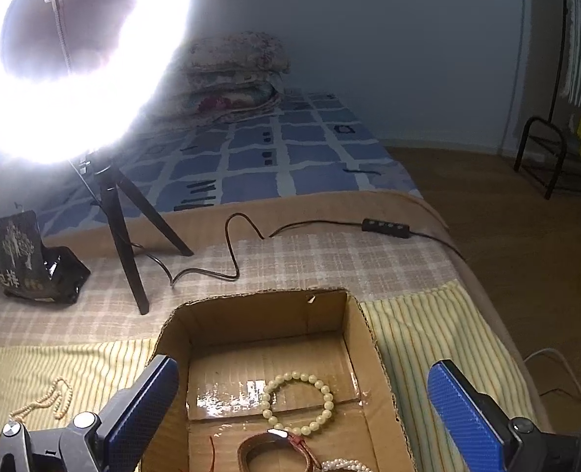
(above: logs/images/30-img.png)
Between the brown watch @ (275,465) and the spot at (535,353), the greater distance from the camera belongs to the spot at (535,353).
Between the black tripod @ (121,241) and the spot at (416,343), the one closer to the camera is the spot at (416,343).
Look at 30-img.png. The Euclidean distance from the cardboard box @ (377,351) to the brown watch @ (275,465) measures 0.123 m.
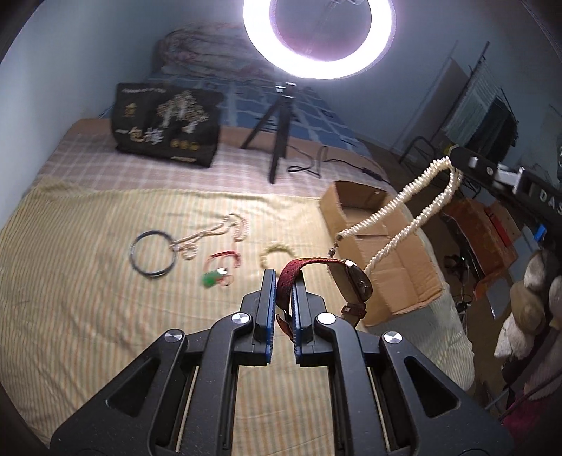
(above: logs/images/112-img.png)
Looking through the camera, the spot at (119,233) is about 0.247 m away.
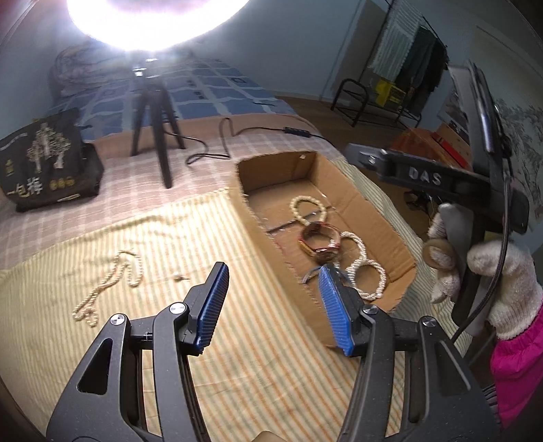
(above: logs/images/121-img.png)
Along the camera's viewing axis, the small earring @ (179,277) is 0.224 m out.
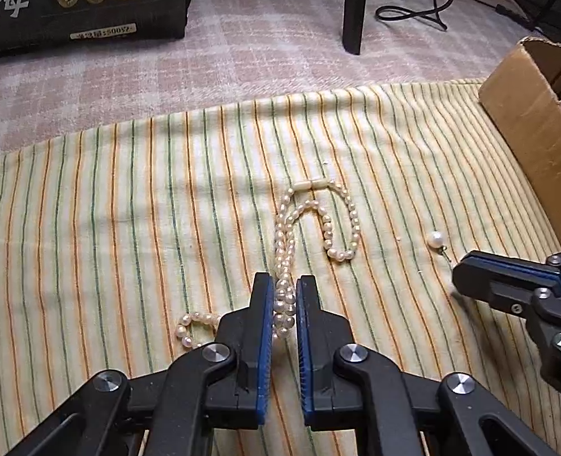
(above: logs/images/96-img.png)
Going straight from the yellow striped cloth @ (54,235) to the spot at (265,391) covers 0.119 m.
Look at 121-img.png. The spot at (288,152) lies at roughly 0.320 m from the camera.
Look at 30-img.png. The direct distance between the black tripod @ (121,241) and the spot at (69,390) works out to 0.185 m.
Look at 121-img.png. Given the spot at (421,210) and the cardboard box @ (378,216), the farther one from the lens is the spot at (421,210).
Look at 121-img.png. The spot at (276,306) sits 0.231 m from the camera.
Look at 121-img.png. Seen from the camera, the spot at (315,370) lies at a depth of 0.191 m.
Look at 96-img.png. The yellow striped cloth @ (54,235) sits 0.134 m from the camera.
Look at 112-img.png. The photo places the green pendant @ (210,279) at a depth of 0.260 m.
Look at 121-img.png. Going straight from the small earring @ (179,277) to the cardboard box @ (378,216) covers 0.284 m.
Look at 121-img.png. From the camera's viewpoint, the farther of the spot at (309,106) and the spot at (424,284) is the spot at (309,106).
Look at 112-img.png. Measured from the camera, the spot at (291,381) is 0.204 m away.
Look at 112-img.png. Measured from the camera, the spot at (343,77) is 0.337 m away.
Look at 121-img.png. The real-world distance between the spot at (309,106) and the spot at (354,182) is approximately 1.596 m.
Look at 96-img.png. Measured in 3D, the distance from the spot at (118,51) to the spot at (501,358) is 0.290 m.
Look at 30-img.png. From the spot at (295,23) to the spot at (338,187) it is 1.129 m.
